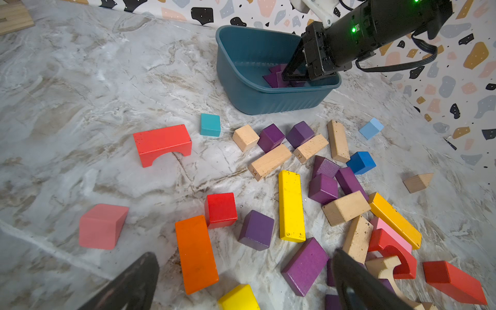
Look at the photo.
jaw alignment to the orange block seen at 200,274:
Left: 4 centimetres / down: 7 centimetres.
jaw alignment to the teal storage bin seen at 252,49:
Right: 1 centimetre / up: 11 centimetres.
jaw alignment to the purple bar seen at 300,272:
Right: 6 centimetres / down: 10 centimetres.
the bright blue wooden cube seen at 360,163 lateral side relative to the gripper:
Right.
